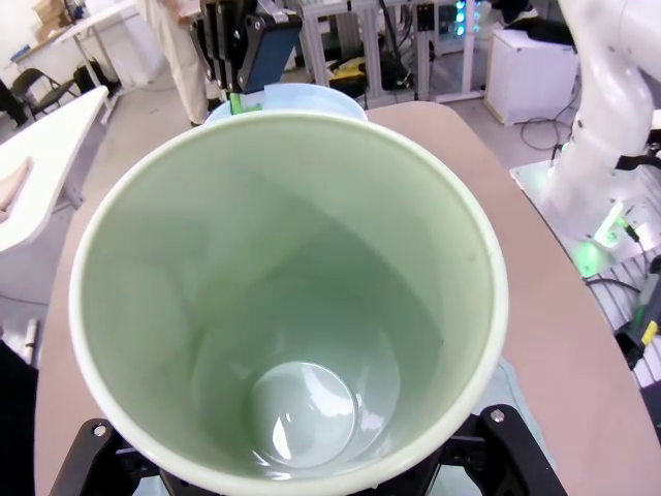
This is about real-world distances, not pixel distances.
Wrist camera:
- range pixel column 344, row 227 to pixel column 570, row 118: 2366 millimeters.
- range pixel column 431, row 205 to pixel column 625, row 333: 456 millimeters.
- range pixel column 355, row 50 to pixel column 339, row 446: 2360 millimeters.
